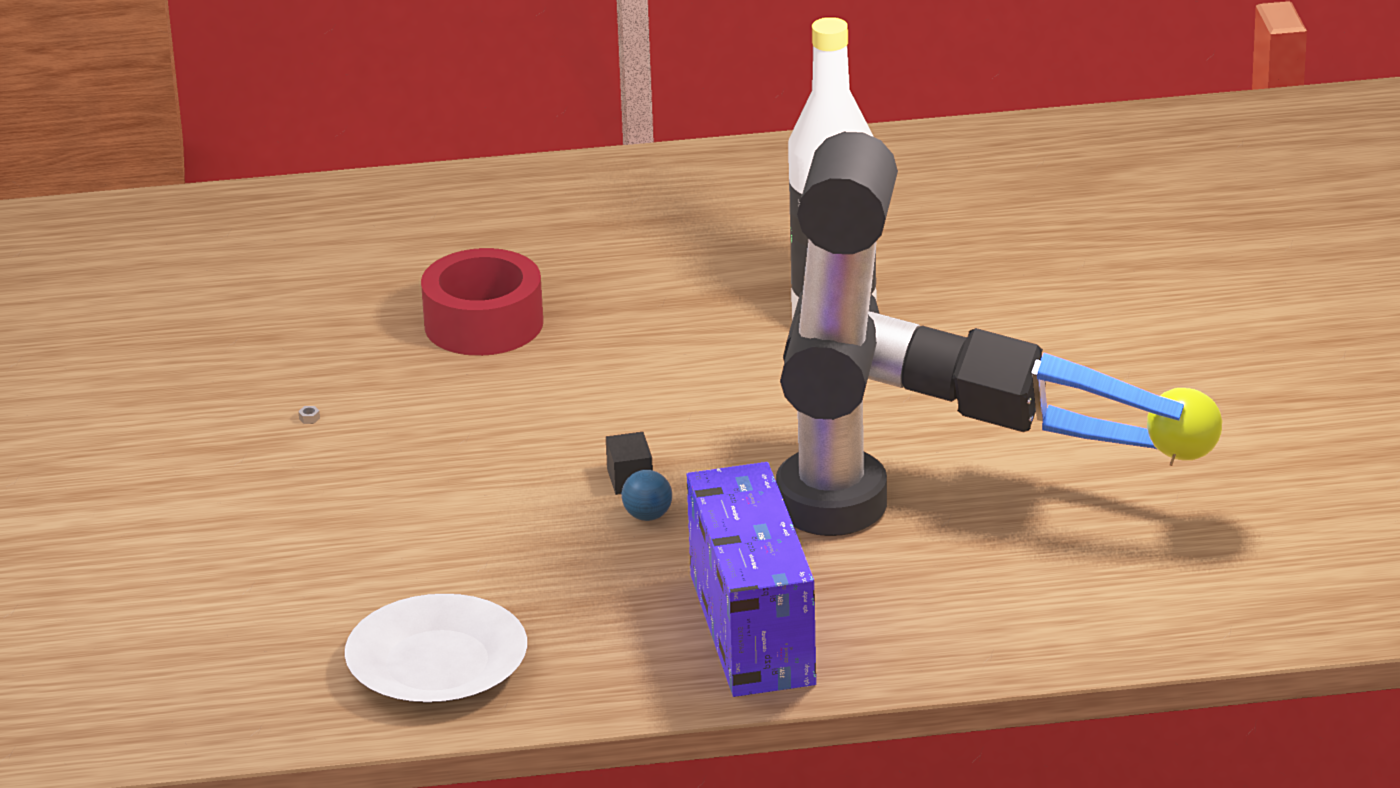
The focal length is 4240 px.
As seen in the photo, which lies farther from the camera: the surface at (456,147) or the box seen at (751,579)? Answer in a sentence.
The surface at (456,147) is further.
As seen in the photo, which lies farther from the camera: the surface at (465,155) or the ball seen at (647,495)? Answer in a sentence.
The surface at (465,155) is further.
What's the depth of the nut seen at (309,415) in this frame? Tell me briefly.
3.7 m, roughly.
